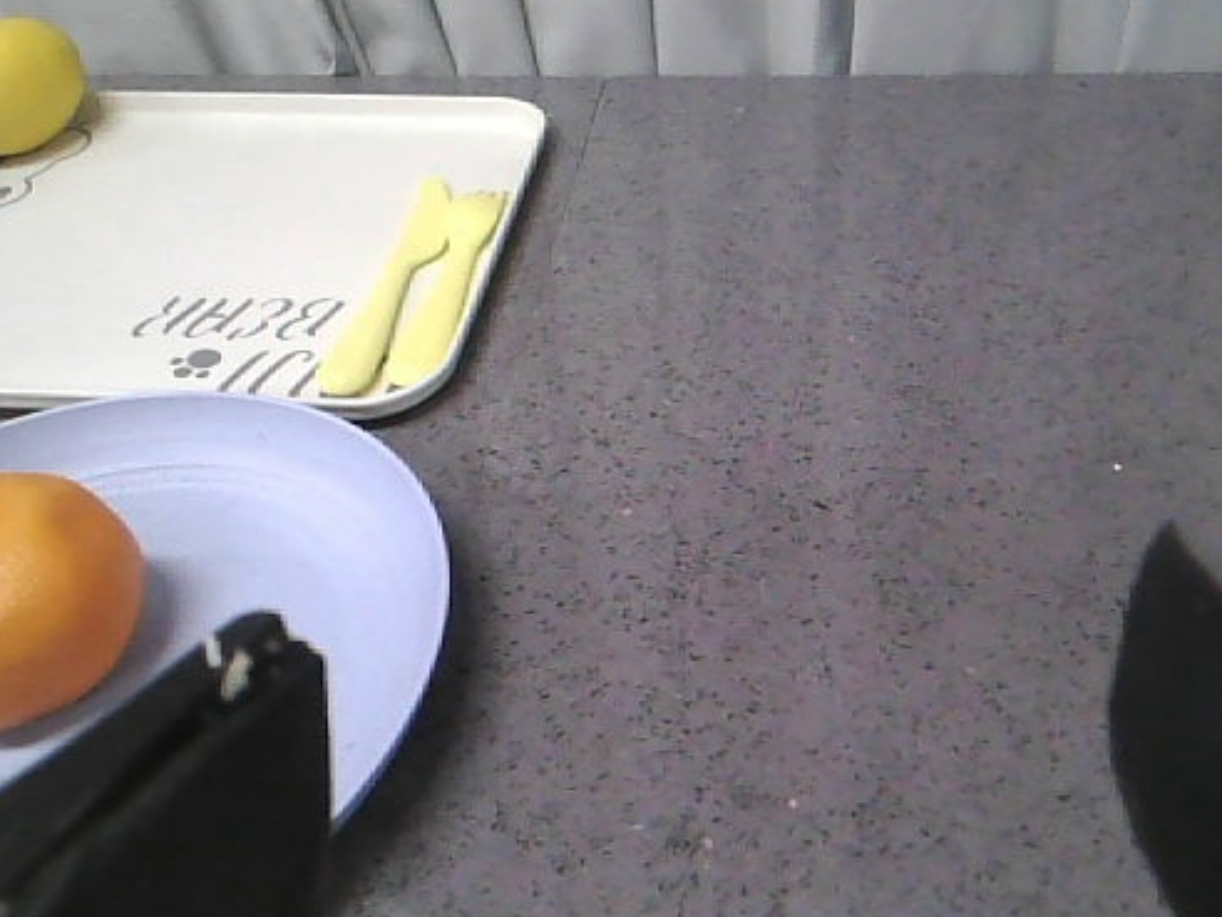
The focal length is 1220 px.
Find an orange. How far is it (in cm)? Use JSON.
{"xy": [23, 575], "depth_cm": 33.6}
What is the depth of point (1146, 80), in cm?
68.5
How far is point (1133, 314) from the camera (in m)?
0.508
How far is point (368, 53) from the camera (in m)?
0.731
